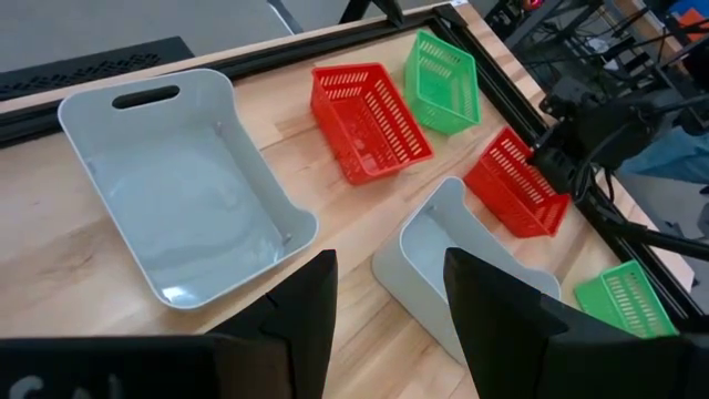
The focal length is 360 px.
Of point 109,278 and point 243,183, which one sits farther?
point 243,183

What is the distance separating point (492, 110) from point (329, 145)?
37.8cm

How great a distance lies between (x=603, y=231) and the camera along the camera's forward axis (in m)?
0.66

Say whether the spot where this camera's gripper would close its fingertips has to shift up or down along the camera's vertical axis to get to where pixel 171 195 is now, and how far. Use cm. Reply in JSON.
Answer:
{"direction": "up", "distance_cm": 2.7}

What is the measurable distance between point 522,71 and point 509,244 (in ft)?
1.49

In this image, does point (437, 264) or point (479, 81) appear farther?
point (479, 81)

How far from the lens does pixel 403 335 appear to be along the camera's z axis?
15.80 inches

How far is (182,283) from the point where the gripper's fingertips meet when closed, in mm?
276

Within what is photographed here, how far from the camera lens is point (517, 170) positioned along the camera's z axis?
0.58 m

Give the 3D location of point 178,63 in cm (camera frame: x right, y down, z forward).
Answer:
(-20.7, -16.2, 41.3)

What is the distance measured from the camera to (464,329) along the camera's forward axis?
9.0 centimetres

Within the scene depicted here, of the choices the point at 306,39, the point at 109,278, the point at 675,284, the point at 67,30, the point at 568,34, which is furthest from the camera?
the point at 568,34

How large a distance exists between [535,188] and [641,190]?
7.669 ft

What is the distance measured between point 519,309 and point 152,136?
38.5 centimetres

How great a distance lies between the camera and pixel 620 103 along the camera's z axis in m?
0.38

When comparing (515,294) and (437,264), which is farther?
(437,264)

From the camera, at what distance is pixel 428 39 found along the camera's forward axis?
1.889 ft

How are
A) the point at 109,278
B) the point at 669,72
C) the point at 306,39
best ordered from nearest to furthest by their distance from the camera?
the point at 109,278, the point at 669,72, the point at 306,39

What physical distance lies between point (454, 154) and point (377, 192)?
18.0cm

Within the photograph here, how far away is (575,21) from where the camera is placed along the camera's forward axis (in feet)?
9.28

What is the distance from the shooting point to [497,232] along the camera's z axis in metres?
0.55

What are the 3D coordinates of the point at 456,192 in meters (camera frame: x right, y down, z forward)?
(0.120, -0.014, 0.434)

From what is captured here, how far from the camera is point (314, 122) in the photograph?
47.0 cm

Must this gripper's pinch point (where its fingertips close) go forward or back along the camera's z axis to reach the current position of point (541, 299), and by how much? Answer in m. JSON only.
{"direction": "back", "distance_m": 0.038}

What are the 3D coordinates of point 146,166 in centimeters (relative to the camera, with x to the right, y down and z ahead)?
(-20.7, -3.6, 34.9)

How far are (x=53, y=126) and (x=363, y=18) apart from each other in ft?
1.59

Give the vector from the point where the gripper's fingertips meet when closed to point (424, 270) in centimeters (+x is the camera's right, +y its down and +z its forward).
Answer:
(7.3, 6.4, 33.5)
